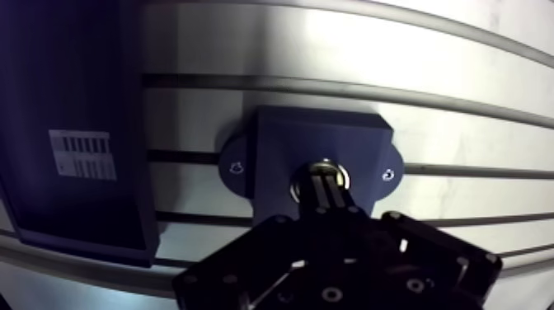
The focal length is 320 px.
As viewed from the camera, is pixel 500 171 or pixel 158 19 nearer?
pixel 158 19

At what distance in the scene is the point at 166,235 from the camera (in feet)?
0.755

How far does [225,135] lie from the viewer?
0.191 meters

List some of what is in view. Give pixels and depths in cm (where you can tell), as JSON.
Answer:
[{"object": "dark blue block housing", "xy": [280, 144], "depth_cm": 16.7}, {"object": "small silver ring bearing", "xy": [324, 163]}]

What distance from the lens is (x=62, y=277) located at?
0.800 ft

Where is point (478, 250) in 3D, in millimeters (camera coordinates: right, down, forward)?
(85, 37, 101)

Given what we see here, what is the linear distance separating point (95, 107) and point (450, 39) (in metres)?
0.223

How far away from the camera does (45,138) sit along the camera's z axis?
0.182 m

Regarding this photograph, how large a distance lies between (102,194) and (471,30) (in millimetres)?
275

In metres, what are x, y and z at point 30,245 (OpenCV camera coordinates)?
(-0.193, 0.072, 0.201)

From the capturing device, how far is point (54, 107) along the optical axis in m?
0.172

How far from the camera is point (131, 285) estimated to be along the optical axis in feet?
0.817

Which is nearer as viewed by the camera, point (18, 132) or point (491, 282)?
point (491, 282)

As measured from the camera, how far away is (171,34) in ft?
0.530

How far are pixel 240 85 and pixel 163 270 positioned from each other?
17.2 centimetres

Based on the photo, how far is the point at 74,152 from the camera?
187mm

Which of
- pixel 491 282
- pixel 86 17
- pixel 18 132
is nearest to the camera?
pixel 491 282

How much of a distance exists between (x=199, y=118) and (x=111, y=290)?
186 millimetres
